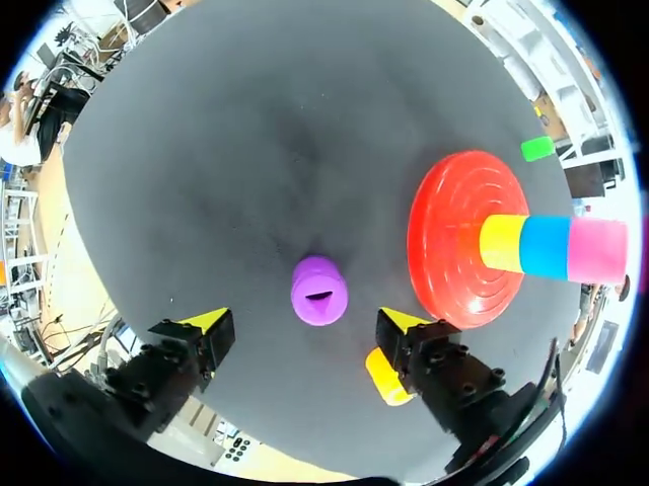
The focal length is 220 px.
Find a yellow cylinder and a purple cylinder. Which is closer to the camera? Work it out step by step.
Yellow cylinder: pixel (385, 376), depth ≈ 13.0 cm
Purple cylinder: pixel (319, 290), depth ≈ 10.7 cm
Compare the depths: 10.7 < 13.0
Answer: purple cylinder
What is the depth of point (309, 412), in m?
0.168
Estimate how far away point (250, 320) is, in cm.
16.1
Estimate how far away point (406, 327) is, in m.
0.083
